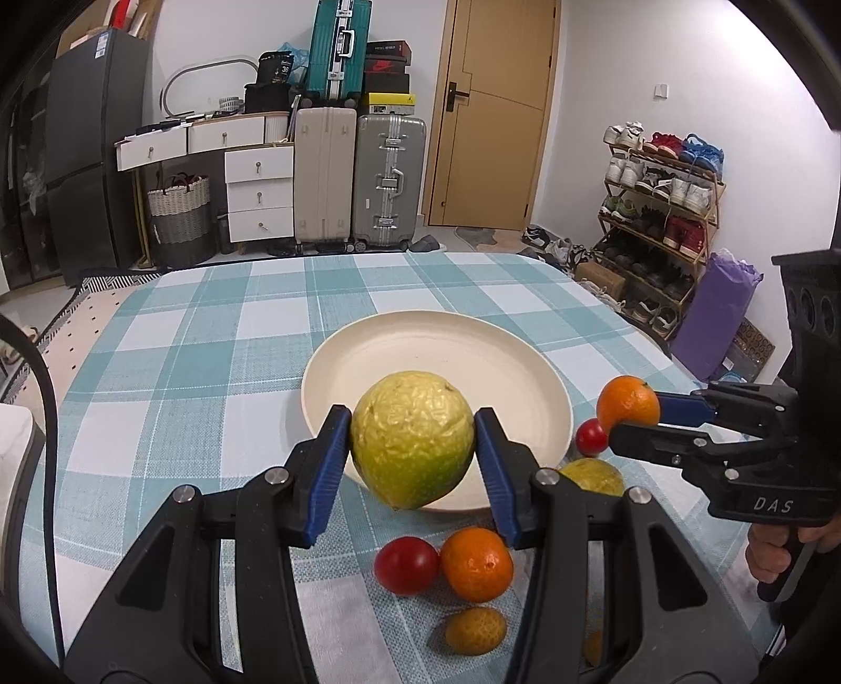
Question: Can you estimate how wide the large yellow-green fruit actually is (cm)? Number only.
Answer: 4.5

